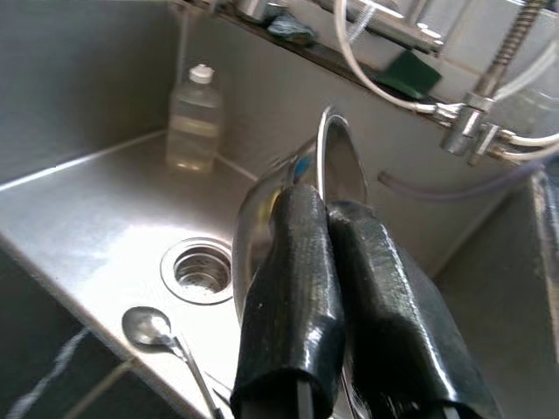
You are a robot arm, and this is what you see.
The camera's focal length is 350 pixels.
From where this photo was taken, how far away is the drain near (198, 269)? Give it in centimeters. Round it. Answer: Around 48 centimeters
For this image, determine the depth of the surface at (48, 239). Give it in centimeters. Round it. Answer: Around 42 centimeters
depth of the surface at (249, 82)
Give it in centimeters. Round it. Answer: Around 55 centimeters
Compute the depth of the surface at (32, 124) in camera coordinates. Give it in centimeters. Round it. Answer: Around 44 centimeters
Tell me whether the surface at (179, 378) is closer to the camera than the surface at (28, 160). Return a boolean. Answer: True
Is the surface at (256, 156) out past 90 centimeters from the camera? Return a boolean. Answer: False
